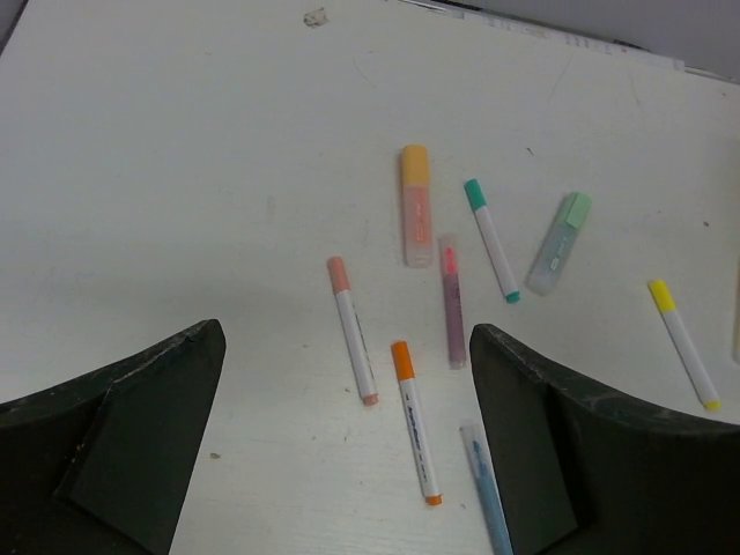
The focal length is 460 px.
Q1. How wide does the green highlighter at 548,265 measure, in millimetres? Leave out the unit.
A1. 25

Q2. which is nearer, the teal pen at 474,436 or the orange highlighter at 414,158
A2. teal pen

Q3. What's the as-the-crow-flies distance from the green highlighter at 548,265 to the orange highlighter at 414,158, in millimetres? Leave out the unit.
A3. 157

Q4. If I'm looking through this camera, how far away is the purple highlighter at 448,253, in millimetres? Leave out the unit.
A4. 405

